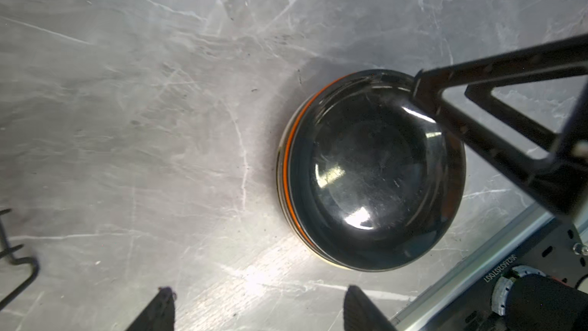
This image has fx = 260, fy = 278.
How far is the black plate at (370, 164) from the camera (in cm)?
20.7
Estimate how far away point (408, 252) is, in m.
0.21
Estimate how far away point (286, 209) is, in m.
0.21
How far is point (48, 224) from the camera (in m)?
0.21
